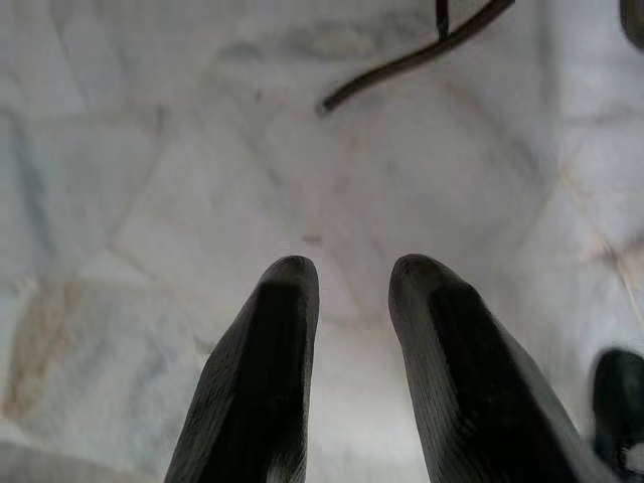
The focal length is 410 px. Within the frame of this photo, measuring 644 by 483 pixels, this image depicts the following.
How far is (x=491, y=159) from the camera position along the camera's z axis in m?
0.67

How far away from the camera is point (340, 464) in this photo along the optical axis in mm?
649

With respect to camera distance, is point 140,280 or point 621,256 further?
point 140,280

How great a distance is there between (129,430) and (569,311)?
771mm

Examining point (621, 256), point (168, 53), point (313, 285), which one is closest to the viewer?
point (313, 285)

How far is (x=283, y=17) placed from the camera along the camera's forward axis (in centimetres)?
81.0

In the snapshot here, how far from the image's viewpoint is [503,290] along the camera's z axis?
25.13 inches

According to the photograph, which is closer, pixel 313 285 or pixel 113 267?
pixel 313 285

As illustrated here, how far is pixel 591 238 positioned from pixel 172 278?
2.358ft

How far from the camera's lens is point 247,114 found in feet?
2.60

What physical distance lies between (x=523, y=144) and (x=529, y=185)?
70 mm

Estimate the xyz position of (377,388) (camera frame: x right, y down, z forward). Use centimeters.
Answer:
(8.3, 23.6, 65.1)

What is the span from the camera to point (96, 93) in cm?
83.2

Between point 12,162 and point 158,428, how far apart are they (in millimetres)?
625

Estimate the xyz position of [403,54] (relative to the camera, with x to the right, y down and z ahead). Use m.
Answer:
(0.142, -0.344, 0.749)

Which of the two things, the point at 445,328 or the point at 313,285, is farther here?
the point at 313,285

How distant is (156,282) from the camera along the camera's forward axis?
0.78m

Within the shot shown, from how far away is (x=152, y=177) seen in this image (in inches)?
31.87

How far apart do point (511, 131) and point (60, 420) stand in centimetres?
97.2

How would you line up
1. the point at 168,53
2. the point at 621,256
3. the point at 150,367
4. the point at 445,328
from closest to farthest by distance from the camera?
1. the point at 445,328
2. the point at 621,256
3. the point at 150,367
4. the point at 168,53

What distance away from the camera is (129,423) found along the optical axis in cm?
73.3

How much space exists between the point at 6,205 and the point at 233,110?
1.705ft

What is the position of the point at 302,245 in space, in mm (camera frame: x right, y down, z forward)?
(-40, 7, 701)
